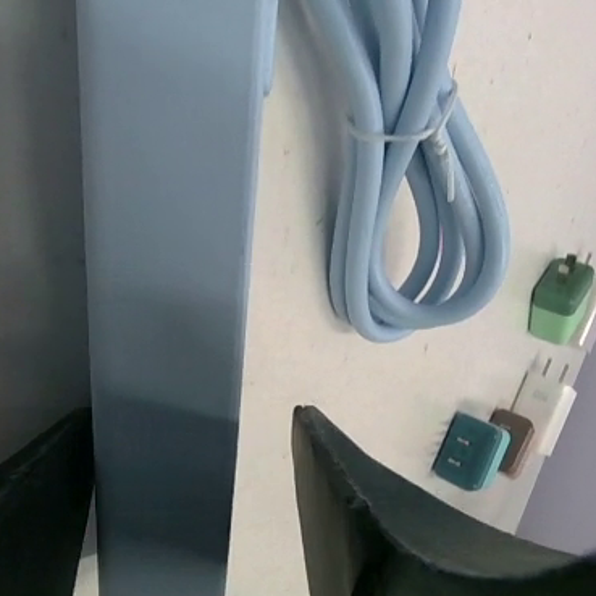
### How much left-right adjustment before the fingers are lined up with the plug at pixel (474, 444), in m?
Right: 0.149 metres.

### How far does the hand have to reach forward to get level with the plug at pixel (474, 444), in m?
0.099 metres.

